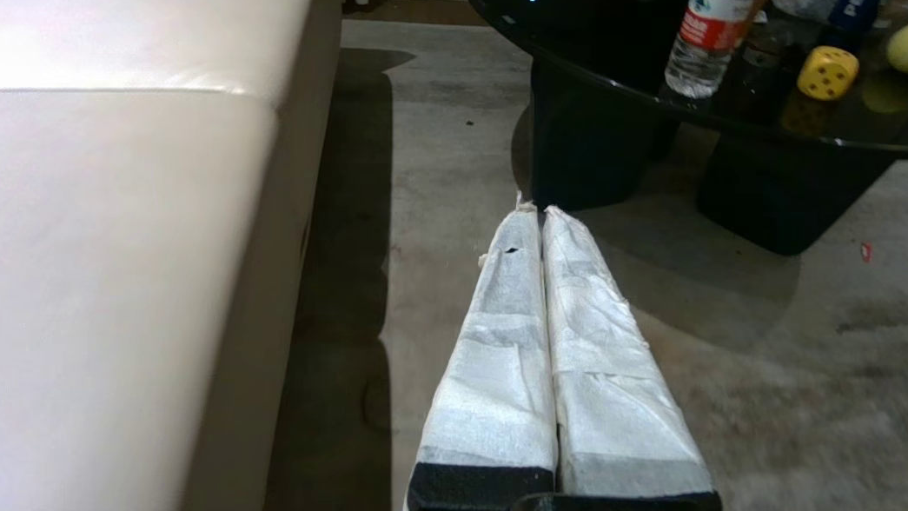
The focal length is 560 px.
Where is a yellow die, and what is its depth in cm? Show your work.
Location: (830, 69)
Endpoints: (805, 63), (851, 84)
Size in the image = √((851 - 805)² + (84 - 63)²) = 51 px
Real size ≈ 6.0 cm
Distance from the camera = focal length · real size / size in the image = 560 · 6.0 / 51 = 65.9 cm
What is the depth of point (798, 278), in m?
1.102
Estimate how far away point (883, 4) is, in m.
0.857
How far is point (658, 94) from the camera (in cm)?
67.4
